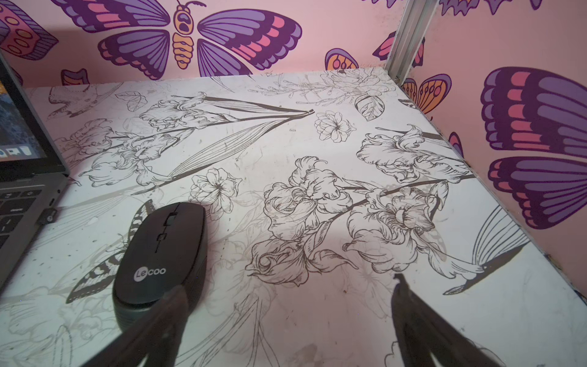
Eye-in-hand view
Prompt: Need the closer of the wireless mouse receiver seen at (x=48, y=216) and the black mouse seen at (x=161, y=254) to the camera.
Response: black mouse

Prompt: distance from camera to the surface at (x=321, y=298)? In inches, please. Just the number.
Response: 6.3

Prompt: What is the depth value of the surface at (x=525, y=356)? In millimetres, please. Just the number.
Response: 141

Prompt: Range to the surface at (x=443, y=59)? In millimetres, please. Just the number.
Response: 333

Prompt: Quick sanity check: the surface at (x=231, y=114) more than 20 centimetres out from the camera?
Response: Yes

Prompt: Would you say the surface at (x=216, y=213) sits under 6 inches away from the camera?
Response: No

